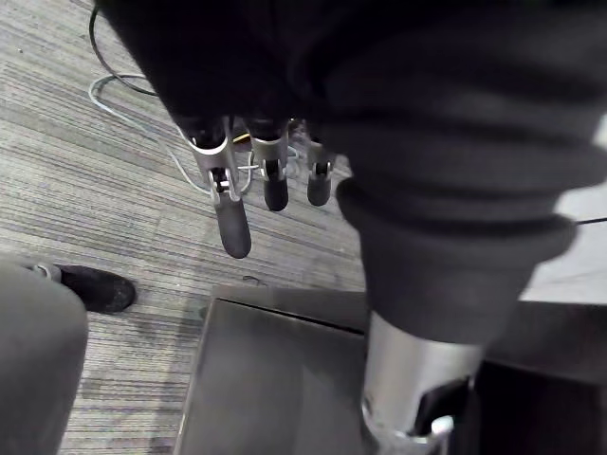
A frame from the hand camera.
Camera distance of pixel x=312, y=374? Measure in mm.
160 mm

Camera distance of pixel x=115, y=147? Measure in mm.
523 mm

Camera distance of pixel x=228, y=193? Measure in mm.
136 mm

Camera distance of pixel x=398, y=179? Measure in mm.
63 mm

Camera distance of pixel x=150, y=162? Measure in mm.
546 mm

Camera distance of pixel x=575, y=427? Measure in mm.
66 mm

